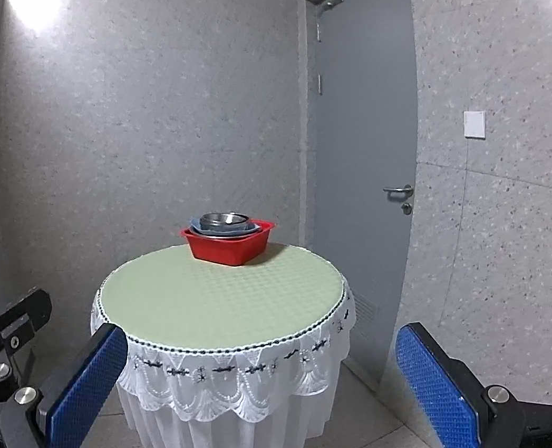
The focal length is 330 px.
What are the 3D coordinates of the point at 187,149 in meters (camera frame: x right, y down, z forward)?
(-0.480, -0.409, 1.705)

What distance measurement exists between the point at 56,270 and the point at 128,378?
1302mm

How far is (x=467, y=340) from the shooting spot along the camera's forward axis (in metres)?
1.027

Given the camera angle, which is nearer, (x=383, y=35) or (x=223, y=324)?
(x=223, y=324)

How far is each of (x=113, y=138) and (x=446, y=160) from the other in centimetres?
154.6

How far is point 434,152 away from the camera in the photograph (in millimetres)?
1129

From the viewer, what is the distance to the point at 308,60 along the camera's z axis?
1818mm

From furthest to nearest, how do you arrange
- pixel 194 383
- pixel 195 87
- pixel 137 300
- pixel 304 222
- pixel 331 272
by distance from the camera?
1. pixel 304 222
2. pixel 195 87
3. pixel 331 272
4. pixel 137 300
5. pixel 194 383

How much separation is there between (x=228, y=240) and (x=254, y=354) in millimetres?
382

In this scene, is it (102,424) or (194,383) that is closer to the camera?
(194,383)

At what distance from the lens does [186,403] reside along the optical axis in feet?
1.746

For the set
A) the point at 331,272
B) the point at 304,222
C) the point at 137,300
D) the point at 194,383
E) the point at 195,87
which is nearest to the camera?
the point at 194,383

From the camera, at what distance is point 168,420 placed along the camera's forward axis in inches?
24.19

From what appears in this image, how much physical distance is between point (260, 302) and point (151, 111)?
1.294 metres

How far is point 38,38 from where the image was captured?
1154 millimetres

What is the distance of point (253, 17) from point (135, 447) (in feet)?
7.762

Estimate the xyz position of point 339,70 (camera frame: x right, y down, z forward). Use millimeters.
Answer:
(358, -853, 1650)

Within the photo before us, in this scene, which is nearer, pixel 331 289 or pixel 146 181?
pixel 331 289

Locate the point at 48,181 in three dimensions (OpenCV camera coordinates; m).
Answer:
(-1.181, -0.227, 1.397)

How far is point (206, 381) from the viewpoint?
527 mm

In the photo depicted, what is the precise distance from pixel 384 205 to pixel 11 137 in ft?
6.335

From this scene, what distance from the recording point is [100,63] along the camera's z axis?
1357 millimetres

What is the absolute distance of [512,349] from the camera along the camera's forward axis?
840mm
